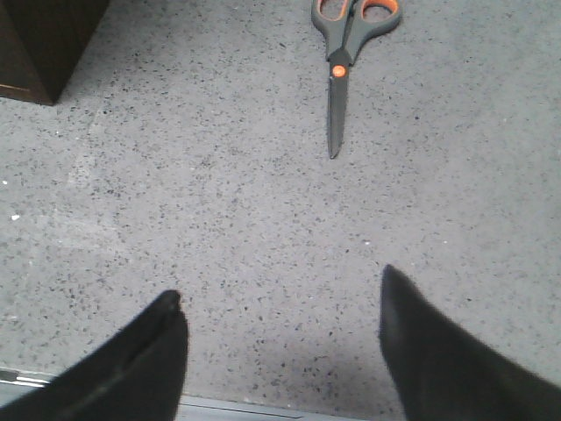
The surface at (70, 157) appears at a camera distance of 11 in.
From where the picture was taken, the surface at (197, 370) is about 9 in away.
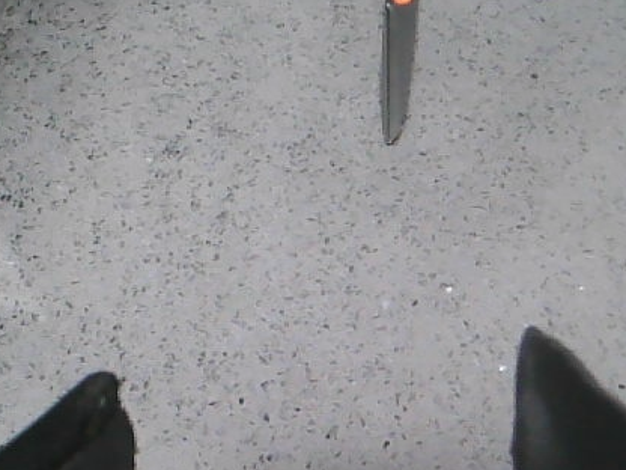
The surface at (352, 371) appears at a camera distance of 10 in.
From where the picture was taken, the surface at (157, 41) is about 13 in away.
